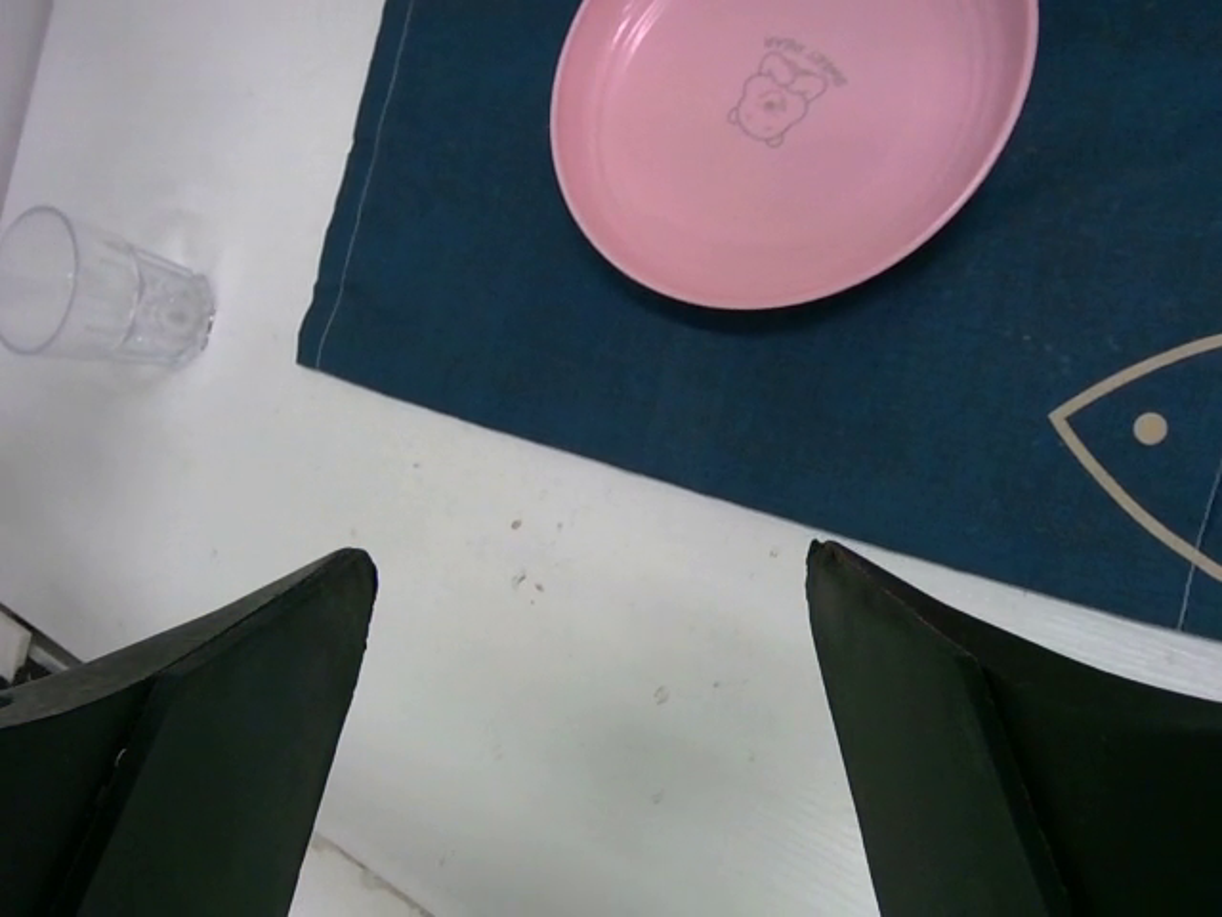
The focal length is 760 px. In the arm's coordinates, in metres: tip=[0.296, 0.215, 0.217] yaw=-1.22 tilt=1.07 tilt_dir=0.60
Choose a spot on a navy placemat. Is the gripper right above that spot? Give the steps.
Navy placemat: at (999, 411)
Where the gripper would land: (789, 564)
Gap right in the image ~ 0.085 m
Gap up in the image ~ 0.057 m
Image right, in the arm's axes = (cos(yaw), sin(yaw)) = (cos(-1.22), sin(-1.22)) = (0.344, -0.939)
Image up, in the arm's axes = (-sin(yaw), cos(yaw)) = (0.939, 0.344)
Move = gap right * image right + gap up * image up = 0.085 * (0.344, -0.939) + 0.057 * (0.939, 0.344) = (0.083, -0.060) m
Target = tip + move = (0.296, 0.215) + (0.083, -0.060) = (0.379, 0.155) m
Length of the move = sqrt(0.083**2 + (-0.060)**2) = 0.102 m
Lined up (within 0.02 m)? 0.102 >= 0.02, so no
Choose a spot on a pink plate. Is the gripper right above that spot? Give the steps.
Pink plate: at (757, 153)
Where the gripper would land: (789, 564)
Gap right in the image ~ -0.002 m
Gap up in the image ~ 0.180 m
Image right, in the arm's axes = (cos(yaw), sin(yaw)) = (cos(-1.22), sin(-1.22)) = (0.344, -0.939)
Image up, in the arm's axes = (-sin(yaw), cos(yaw)) = (0.939, 0.344)
Move = gap right * image right + gap up * image up = -0.002 * (0.344, -0.939) + 0.180 * (0.939, 0.344) = (0.168, 0.064) m
Target = tip + move = (0.296, 0.215) + (0.168, 0.064) = (0.464, 0.279) m
Length of the move = sqrt(0.168**2 + 0.064**2) = 0.180 m
Lined up (within 0.02 m)? 0.180 >= 0.02, so no
